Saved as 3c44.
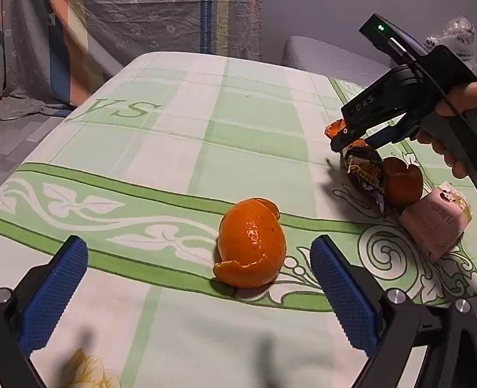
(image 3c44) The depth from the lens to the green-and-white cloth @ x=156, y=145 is 283mm.
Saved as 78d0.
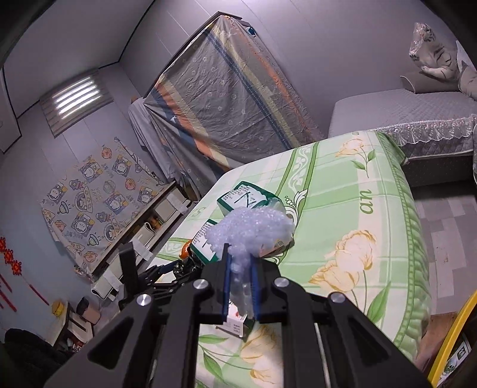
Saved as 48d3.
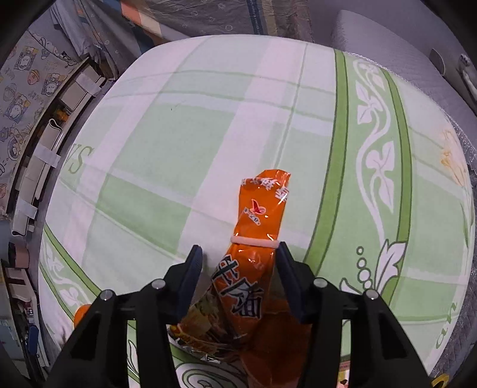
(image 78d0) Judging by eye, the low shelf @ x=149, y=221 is 2302mm from the camera.
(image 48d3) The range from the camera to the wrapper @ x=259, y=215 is 114mm.
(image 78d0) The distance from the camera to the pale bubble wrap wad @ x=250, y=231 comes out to 121mm.
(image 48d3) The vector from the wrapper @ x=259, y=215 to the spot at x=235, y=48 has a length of 246mm.
